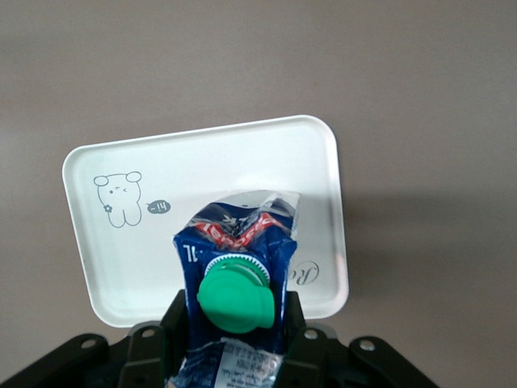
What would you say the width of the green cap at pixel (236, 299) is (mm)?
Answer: 31
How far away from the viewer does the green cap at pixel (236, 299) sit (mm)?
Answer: 131
